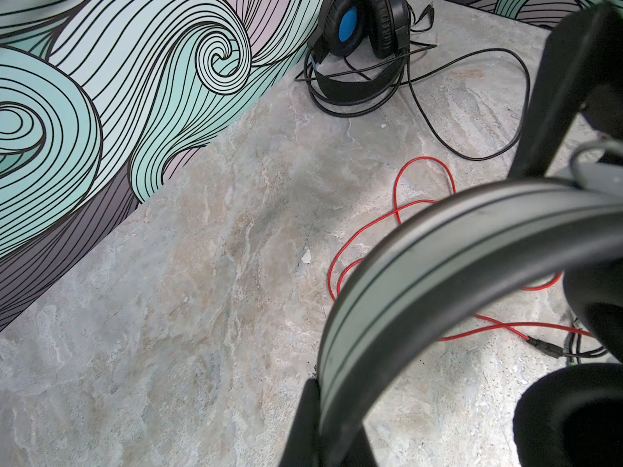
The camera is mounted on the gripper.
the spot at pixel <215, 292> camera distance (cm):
39
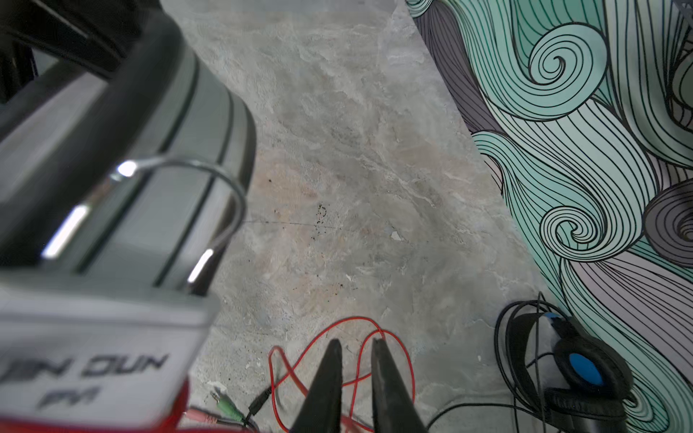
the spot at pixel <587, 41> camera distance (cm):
41
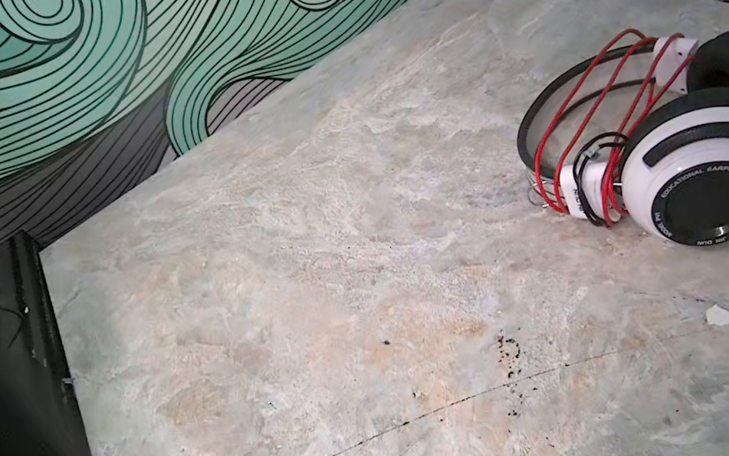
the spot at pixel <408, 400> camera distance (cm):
36
